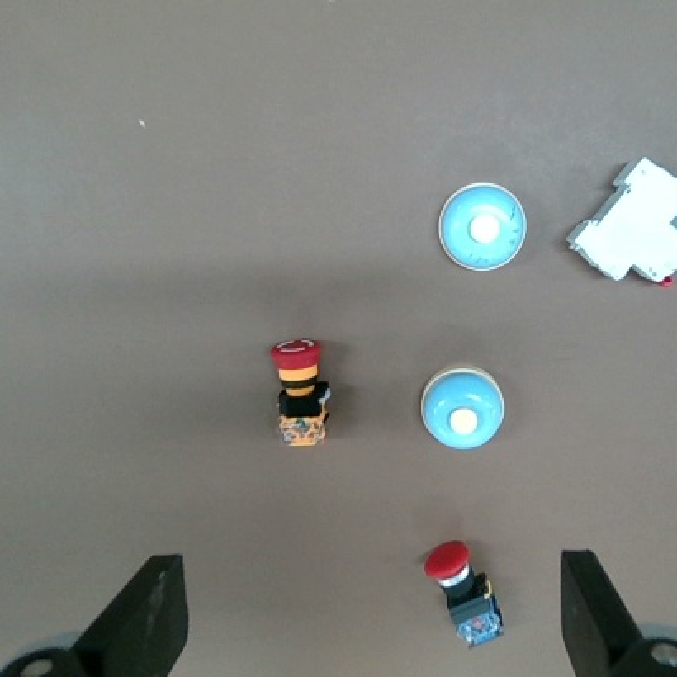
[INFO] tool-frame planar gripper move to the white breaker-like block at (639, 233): 16.9 cm right; 9.4 cm up
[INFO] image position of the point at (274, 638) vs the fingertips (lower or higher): lower
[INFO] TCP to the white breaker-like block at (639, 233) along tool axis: 28.8 cm
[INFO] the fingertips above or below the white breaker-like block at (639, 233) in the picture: below
